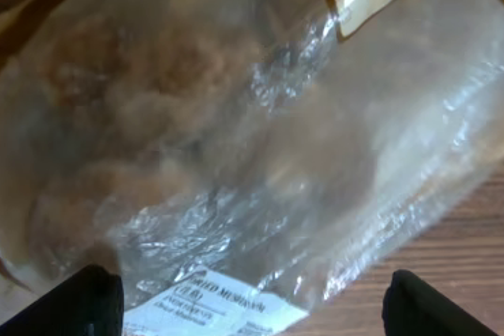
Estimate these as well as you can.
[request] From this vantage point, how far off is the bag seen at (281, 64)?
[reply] ~4.3 inches
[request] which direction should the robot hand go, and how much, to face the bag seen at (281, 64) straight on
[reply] Right 0.3 inches / up 1.5 inches
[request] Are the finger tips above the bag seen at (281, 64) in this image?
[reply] No
